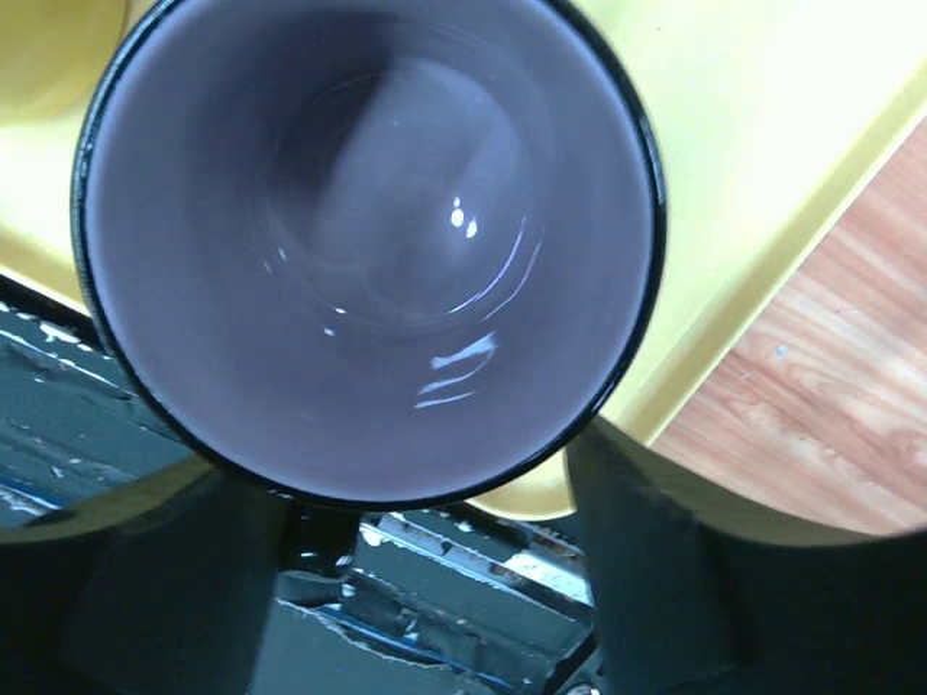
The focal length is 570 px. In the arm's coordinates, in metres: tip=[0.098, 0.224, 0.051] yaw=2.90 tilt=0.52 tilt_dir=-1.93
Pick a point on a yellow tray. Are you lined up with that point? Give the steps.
Yellow tray: pixel (779, 102)
Where the gripper would land: (431, 363)
Error right in the image ≈ 0.102 m
Error up in the image ≈ 0.080 m
Image right, in the arm's axes = (cos(yaw), sin(yaw)) = (cos(2.90), sin(2.90)) = (-0.971, 0.239)
Image up, in the arm's axes = (-sin(yaw), cos(yaw)) = (-0.239, -0.971)
Move = error right * image right + error up * image up = 0.102 * (-0.971, 0.239) + 0.080 * (-0.239, -0.971) = (-0.118, -0.053) m
Target = tip + move = (0.098, 0.224) + (-0.118, -0.053) = (-0.020, 0.171) m
Distance to move = sqrt((-0.118)^2 + (-0.053)^2) = 0.129 m
Lined up (within 0.02 m)? 0.129 >= 0.02, so no
